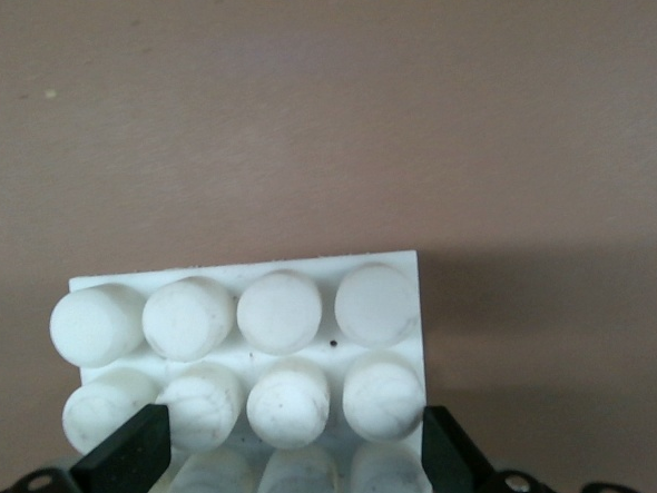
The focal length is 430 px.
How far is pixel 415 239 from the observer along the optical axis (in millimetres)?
155

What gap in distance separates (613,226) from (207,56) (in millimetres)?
157

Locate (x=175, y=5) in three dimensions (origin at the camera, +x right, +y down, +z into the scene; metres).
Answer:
(-0.055, -0.087, 0.155)

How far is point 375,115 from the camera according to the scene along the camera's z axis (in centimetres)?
15.4

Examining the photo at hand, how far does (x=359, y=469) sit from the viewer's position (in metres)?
0.141

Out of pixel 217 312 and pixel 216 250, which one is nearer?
pixel 217 312

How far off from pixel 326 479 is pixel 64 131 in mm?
155

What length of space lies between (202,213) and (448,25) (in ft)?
0.361

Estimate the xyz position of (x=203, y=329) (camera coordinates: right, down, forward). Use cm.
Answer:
(-4.0, 2.7, 13.6)

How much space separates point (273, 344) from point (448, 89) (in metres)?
0.106

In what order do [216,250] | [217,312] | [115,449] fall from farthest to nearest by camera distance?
[216,250], [217,312], [115,449]

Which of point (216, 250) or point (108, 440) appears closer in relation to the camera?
point (108, 440)

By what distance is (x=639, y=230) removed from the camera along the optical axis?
151 millimetres

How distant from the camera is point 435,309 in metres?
0.155

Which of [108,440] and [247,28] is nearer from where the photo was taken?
[108,440]

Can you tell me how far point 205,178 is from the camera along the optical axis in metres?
0.157

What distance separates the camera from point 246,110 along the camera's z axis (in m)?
0.155

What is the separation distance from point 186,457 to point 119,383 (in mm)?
36

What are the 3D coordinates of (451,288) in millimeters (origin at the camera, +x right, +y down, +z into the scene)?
(44, 15, 155)

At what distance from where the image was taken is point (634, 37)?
148 millimetres

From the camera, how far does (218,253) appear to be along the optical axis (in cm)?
15.8

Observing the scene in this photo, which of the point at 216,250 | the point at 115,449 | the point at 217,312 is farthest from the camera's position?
the point at 216,250

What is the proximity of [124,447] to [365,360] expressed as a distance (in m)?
0.075
